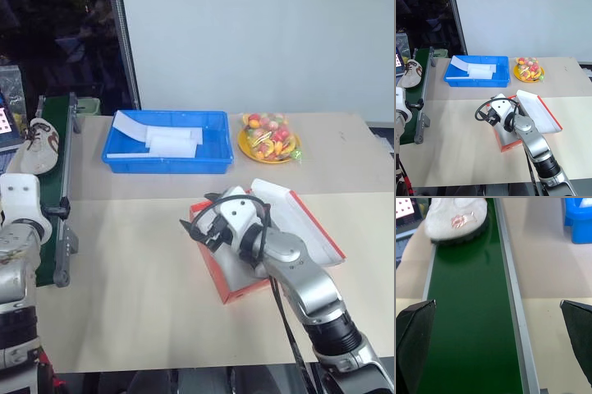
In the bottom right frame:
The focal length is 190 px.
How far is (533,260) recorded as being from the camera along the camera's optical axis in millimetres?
273

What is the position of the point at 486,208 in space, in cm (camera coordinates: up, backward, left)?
(10.9, -23.3, 1.0)

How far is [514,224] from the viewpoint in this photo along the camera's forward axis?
33.4cm

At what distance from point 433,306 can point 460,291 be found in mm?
70

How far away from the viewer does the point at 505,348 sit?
0.131m

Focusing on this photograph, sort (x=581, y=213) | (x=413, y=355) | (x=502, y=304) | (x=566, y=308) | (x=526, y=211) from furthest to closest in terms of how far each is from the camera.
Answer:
1. (x=526, y=211)
2. (x=581, y=213)
3. (x=502, y=304)
4. (x=566, y=308)
5. (x=413, y=355)

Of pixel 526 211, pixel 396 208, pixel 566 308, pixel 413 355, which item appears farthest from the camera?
pixel 396 208

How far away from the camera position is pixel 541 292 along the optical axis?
23.8 centimetres

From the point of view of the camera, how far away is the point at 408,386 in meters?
0.065

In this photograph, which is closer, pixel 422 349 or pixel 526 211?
pixel 422 349

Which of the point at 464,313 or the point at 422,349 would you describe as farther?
the point at 464,313

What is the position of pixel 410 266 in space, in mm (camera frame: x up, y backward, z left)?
(53, -322, 148)

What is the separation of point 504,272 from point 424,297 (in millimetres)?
81

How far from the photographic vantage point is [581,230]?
0.826 feet

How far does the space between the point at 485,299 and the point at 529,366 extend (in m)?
0.066

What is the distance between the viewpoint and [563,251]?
0.273 metres

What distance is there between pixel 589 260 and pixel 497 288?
6.20 inches

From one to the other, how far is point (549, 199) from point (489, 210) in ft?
0.559

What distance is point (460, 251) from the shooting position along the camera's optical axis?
21.0 centimetres

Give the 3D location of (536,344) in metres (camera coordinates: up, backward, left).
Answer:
(-0.051, -0.197, -0.044)

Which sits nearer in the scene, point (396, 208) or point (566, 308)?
point (566, 308)

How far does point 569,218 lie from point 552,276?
0.074 meters

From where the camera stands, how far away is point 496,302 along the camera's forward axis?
0.157 meters
